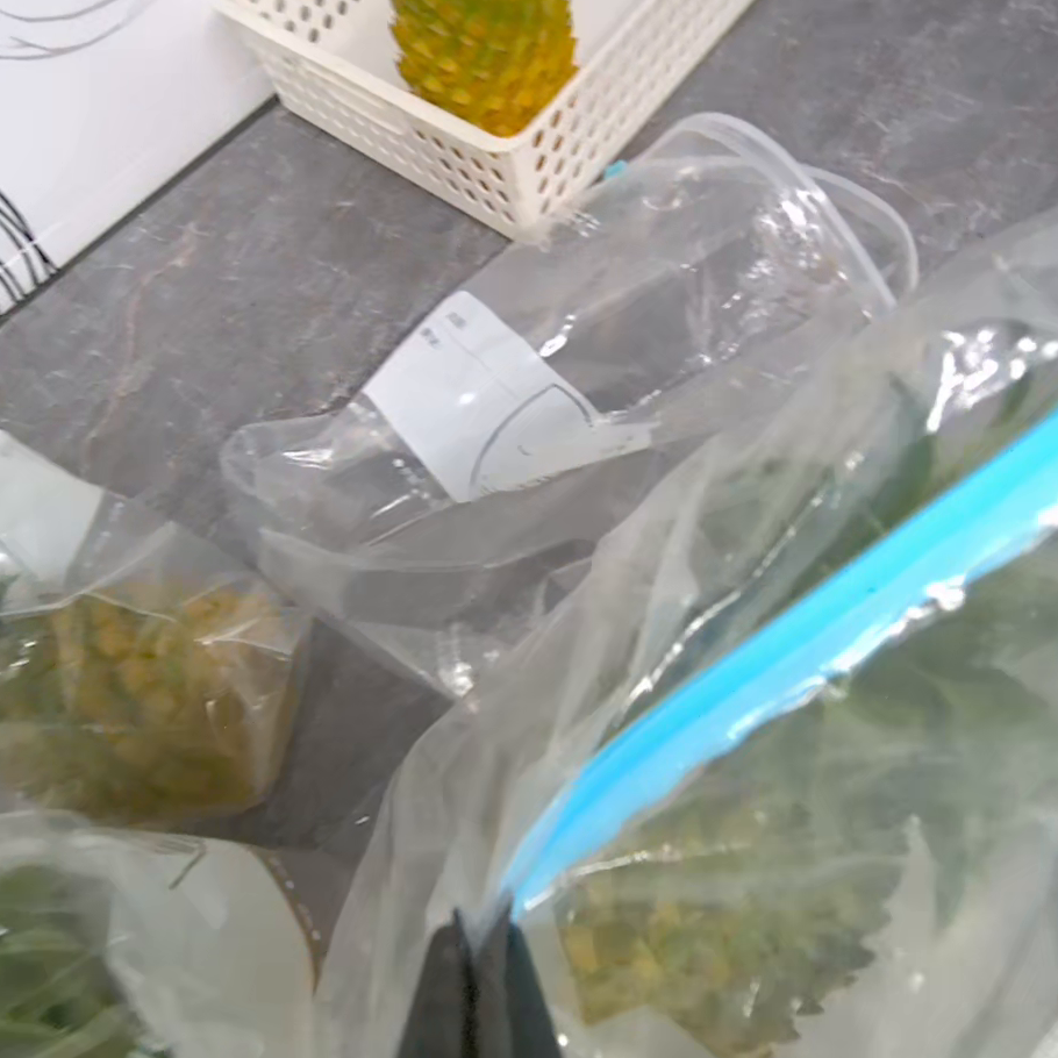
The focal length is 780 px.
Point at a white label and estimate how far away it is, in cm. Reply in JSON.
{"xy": [469, 397], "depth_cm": 36.4}
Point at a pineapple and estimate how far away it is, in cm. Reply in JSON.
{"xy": [484, 19], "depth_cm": 38.9}
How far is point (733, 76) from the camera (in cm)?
48.7
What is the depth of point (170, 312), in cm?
50.6
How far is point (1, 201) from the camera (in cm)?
52.4
